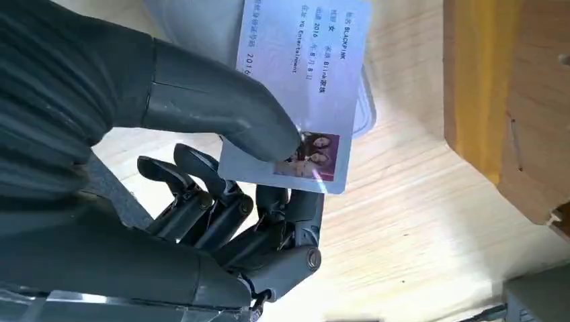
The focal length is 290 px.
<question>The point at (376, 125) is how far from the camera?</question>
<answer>Approx. 22.7 cm.</answer>
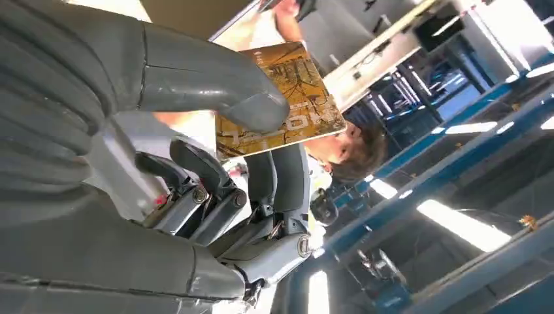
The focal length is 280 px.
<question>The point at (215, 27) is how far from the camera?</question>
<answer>Approx. 23.6 cm.</answer>
